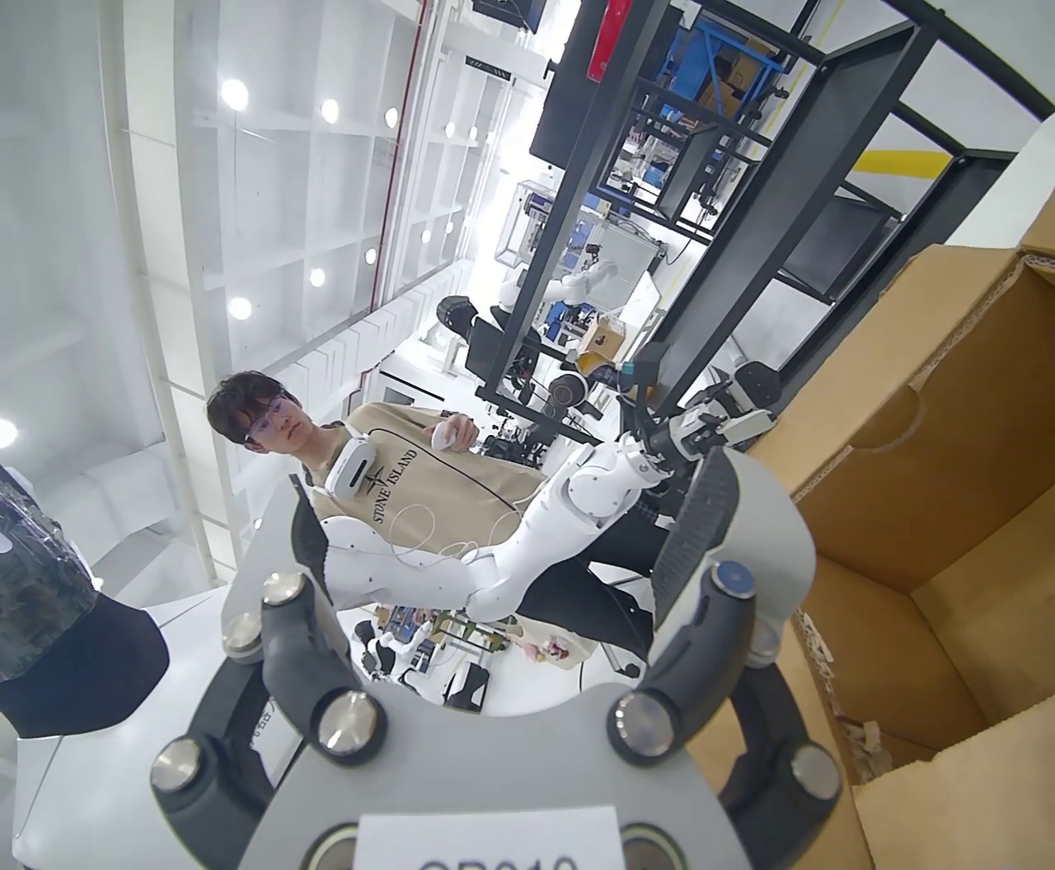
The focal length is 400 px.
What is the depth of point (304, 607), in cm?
7.4
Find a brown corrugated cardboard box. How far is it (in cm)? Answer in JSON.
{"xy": [913, 454], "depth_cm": 25.9}
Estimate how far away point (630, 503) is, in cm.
56.0
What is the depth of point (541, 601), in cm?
103.5
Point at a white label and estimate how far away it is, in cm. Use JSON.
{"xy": [550, 838], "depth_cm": 4.6}
